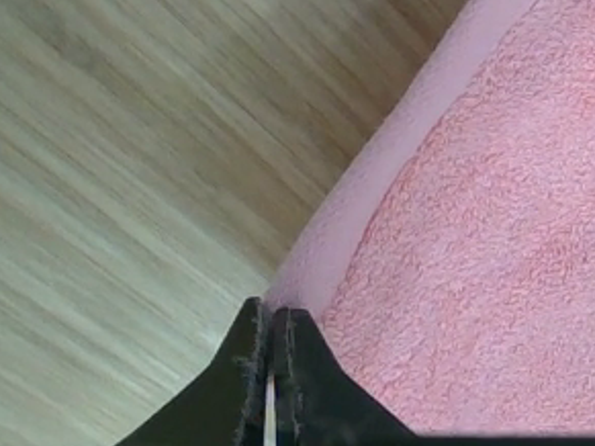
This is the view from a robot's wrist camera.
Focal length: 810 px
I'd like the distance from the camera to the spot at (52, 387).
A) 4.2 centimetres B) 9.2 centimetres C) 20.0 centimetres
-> C)
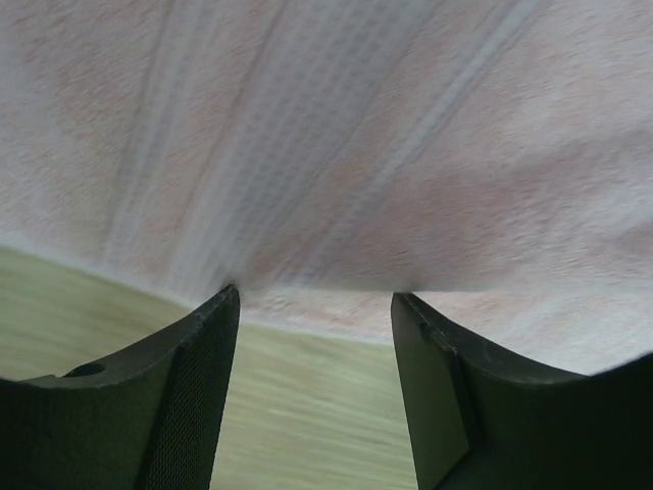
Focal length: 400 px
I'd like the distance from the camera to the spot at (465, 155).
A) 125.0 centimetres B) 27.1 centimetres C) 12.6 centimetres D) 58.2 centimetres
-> C)
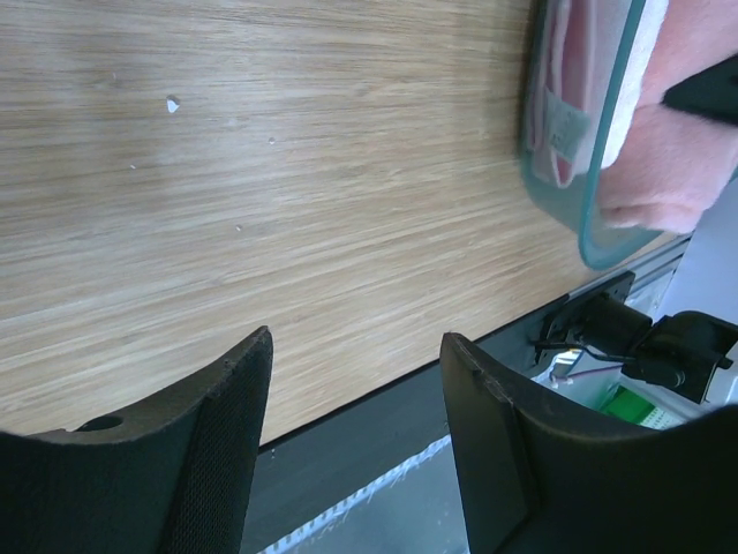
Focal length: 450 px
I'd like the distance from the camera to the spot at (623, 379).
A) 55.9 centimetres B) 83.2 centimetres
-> B)
